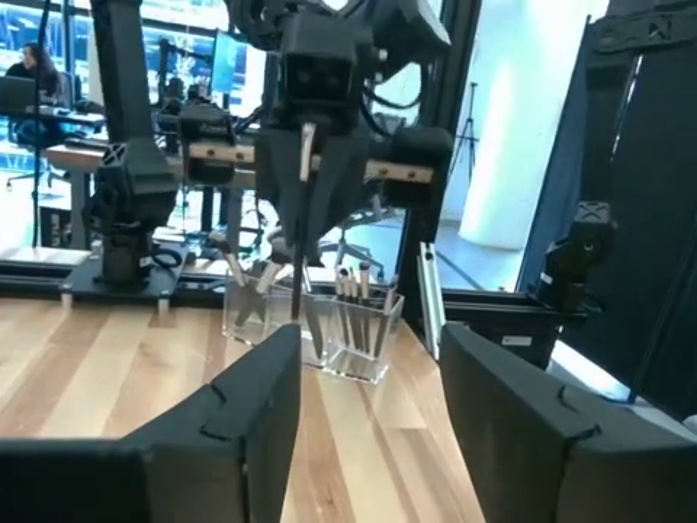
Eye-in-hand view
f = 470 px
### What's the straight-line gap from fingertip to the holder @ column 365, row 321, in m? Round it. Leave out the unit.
0.37

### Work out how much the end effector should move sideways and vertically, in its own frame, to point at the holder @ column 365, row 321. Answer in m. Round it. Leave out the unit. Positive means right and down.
[0.02, 0.16]

